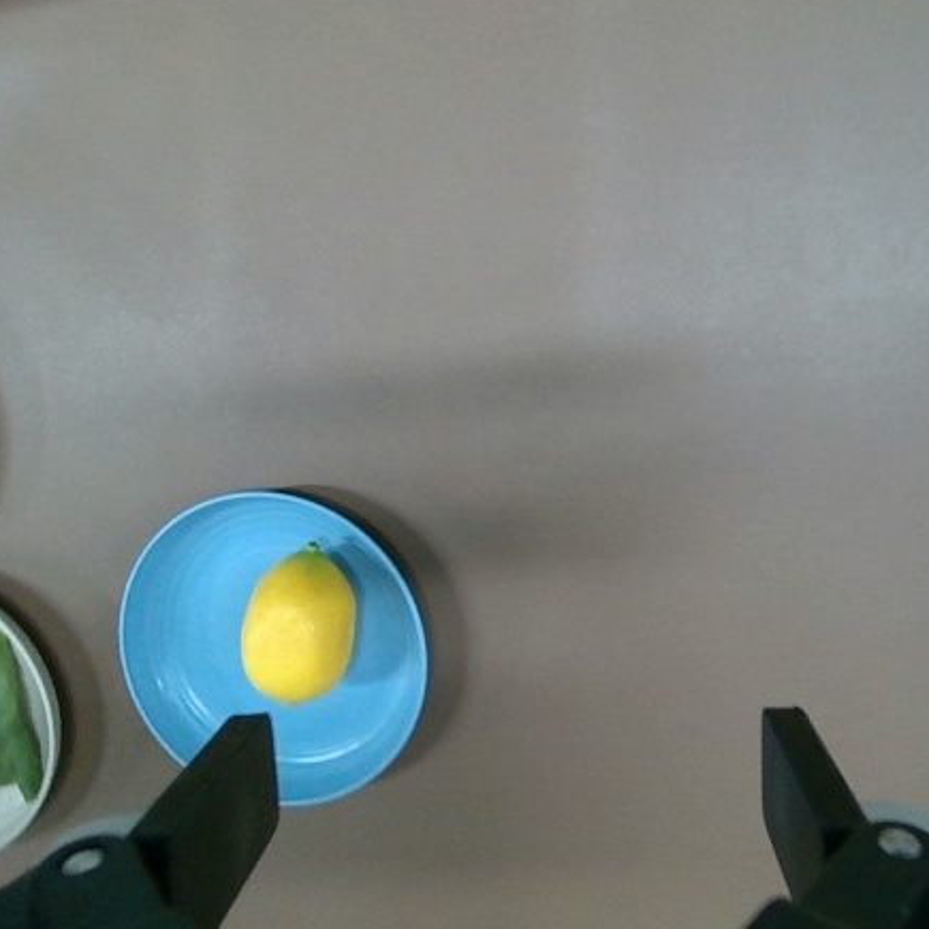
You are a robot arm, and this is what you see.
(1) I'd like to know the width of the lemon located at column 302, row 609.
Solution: ~60 mm
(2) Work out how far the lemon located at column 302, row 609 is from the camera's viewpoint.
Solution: ~455 mm
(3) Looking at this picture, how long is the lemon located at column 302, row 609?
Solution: ~85 mm
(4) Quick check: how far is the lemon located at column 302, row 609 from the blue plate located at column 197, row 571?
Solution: ~107 mm
